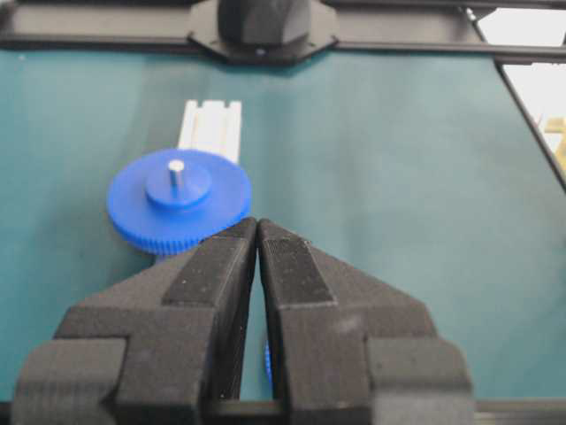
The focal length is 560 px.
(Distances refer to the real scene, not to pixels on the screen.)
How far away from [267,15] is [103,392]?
2.070 ft

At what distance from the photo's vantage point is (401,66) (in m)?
0.71

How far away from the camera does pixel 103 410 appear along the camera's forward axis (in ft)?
0.24

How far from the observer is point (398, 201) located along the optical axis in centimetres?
51.8

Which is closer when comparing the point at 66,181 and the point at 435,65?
the point at 66,181

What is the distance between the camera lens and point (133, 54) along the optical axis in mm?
710

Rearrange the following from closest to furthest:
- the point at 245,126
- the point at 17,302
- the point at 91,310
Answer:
the point at 91,310
the point at 17,302
the point at 245,126

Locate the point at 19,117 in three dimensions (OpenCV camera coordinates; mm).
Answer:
(-275, -99, 607)

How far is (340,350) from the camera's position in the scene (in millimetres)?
88

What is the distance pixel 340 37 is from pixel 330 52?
0.03m

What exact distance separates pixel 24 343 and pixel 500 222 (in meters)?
0.40

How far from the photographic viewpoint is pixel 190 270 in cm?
11.5

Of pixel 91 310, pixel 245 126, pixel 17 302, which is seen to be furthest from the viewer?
pixel 245 126

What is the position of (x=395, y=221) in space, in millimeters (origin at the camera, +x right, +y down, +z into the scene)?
(109, 12, 497)

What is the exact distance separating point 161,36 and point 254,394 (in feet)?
1.68

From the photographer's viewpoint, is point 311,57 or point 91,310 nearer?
point 91,310

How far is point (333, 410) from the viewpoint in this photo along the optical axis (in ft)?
0.26

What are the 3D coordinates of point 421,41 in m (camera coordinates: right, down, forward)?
(0.196, -0.221, 0.742)

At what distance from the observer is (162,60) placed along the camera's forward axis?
698mm

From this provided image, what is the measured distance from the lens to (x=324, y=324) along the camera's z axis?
0.09m

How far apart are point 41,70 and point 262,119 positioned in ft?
0.94

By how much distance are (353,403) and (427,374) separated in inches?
0.43

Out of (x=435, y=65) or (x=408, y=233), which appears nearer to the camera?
(x=408, y=233)
